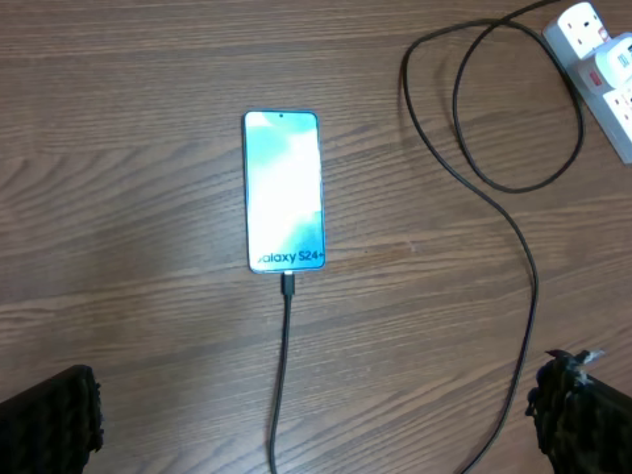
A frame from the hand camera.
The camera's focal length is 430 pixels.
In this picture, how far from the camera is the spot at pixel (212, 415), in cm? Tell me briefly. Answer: Looks like 39.9 centimeters.
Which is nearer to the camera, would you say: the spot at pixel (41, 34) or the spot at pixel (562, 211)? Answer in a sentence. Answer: Pretty sure it's the spot at pixel (41, 34).
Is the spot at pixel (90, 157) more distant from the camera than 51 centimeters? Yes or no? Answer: No.
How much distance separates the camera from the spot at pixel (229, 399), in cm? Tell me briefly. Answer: Around 40.3 centimeters.
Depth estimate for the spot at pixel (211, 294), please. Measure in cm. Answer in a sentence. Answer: It's roughly 40.3 centimeters from the lens.
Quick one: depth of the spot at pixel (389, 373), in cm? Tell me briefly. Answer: About 45.0 centimeters.
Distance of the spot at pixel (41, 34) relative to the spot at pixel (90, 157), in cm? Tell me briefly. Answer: Looks like 11.7 centimeters.
